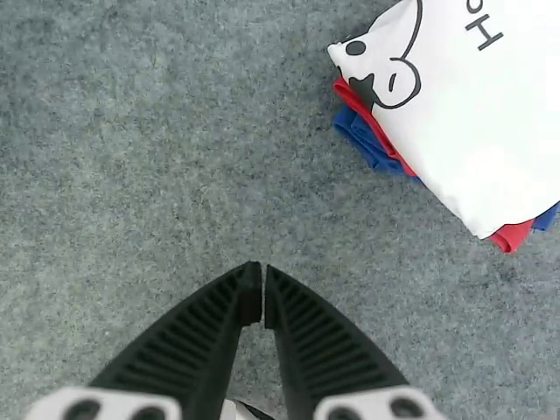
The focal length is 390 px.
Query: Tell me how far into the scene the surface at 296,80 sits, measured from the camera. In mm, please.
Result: The depth is 261 millimetres.
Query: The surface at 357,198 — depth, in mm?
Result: The depth is 272 millimetres.
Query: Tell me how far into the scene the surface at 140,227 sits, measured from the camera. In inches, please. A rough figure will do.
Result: 10 inches.
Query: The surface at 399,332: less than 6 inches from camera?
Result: no
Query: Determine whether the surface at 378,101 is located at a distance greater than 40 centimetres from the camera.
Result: no
